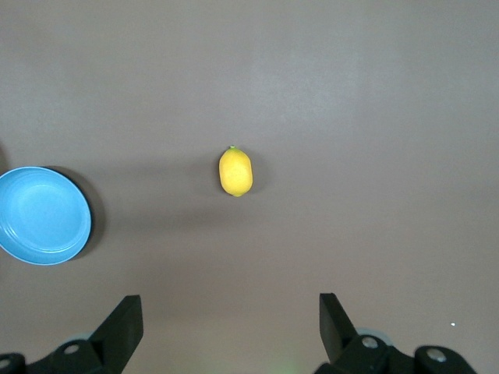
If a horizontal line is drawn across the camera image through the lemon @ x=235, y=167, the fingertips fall below it.
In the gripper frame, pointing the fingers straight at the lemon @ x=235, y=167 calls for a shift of 1.4 cm to the left and 5.4 cm up.
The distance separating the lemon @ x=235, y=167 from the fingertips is 37.4 cm.
